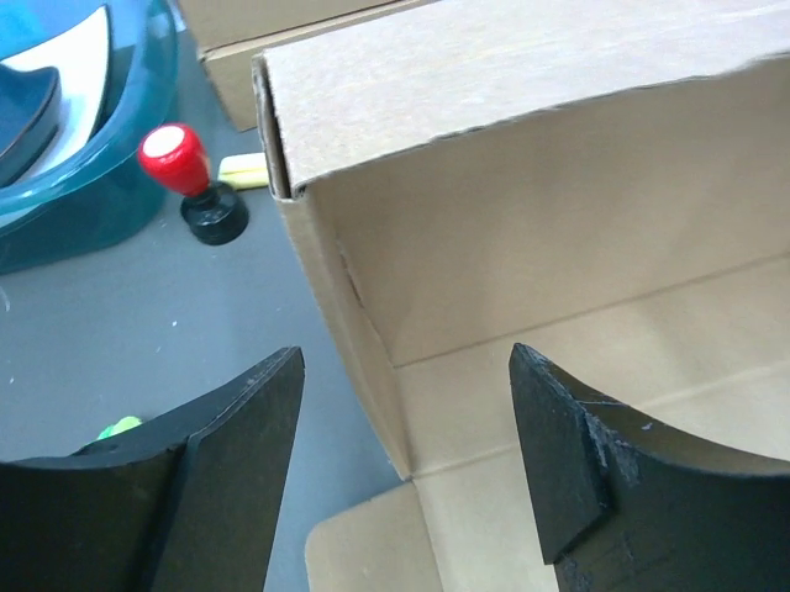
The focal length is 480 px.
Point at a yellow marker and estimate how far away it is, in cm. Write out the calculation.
Location: (245, 172)
Edge pixels: (240, 154), (244, 187)
Span in pixels = sqrt((244 - 240)**2 + (187 - 154)**2) = 33 px
True span ~ 2.4 cm
Depth = focal length * true span / span in pixels = 480 * 2.4 / 33 = 34.9 cm
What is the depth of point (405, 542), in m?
0.227
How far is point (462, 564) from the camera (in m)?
0.220
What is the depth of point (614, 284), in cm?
25.0
